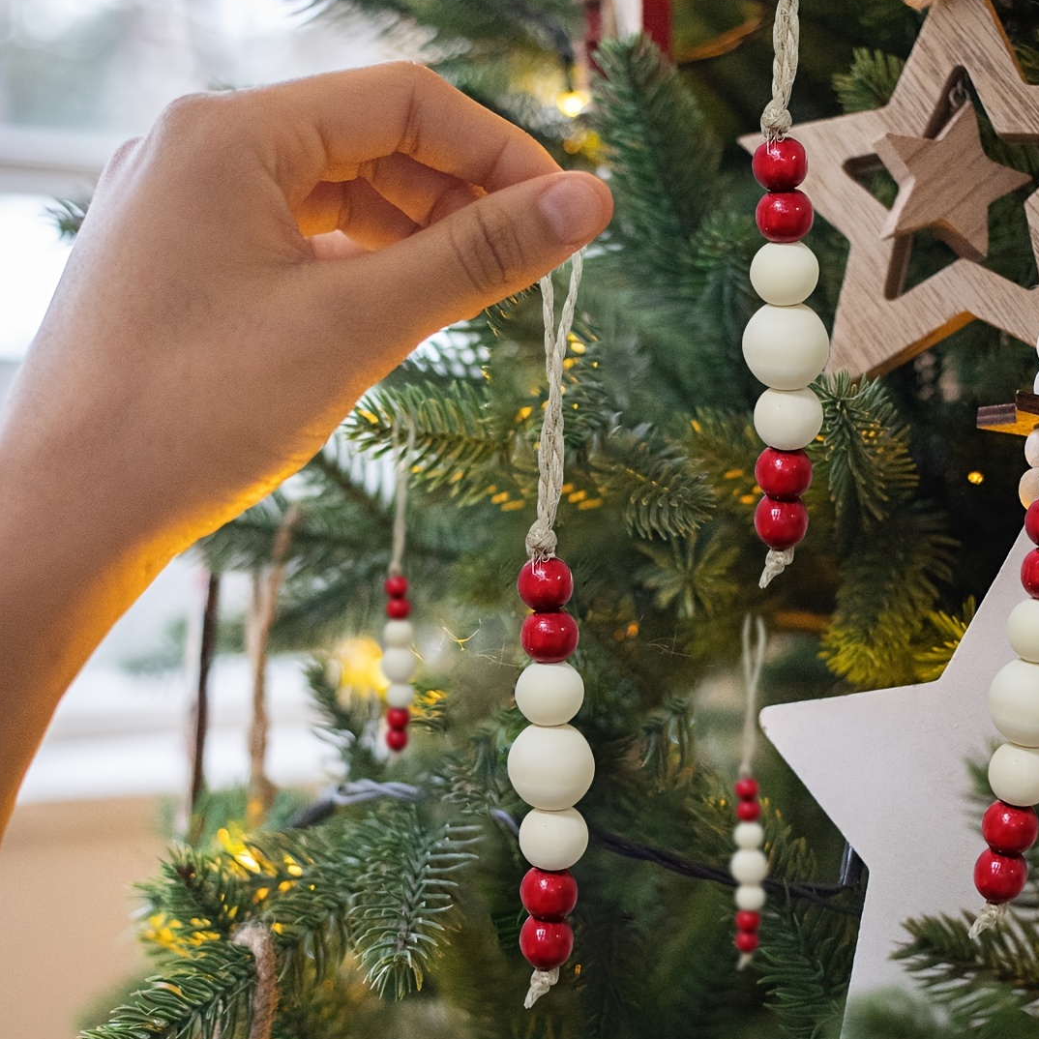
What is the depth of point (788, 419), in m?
0.349
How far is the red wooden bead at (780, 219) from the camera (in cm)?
35.4
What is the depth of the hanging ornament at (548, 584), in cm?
35.2
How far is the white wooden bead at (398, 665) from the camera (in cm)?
66.0
